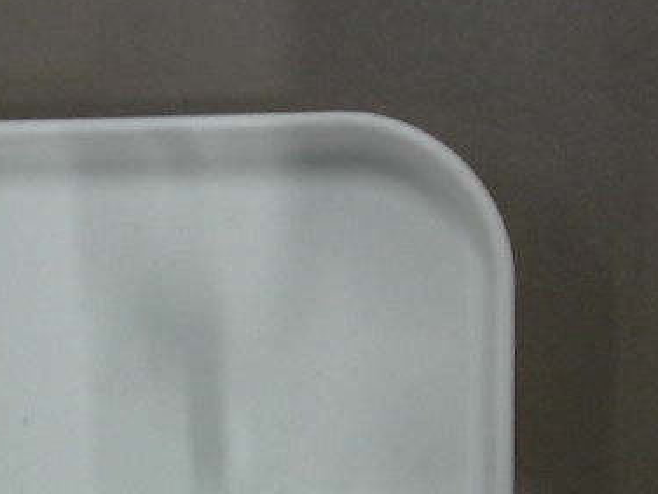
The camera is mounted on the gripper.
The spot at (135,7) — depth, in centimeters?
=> 18.5
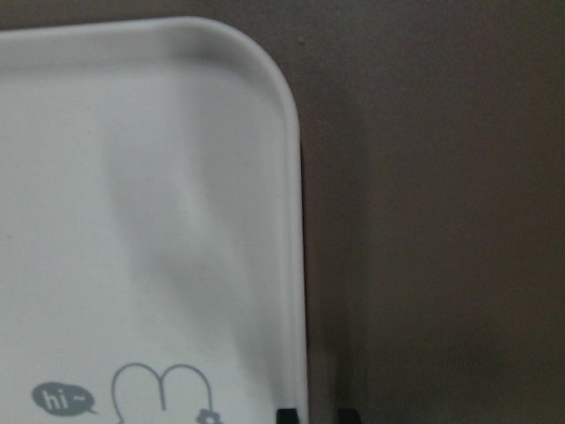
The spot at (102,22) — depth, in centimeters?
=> 13.4
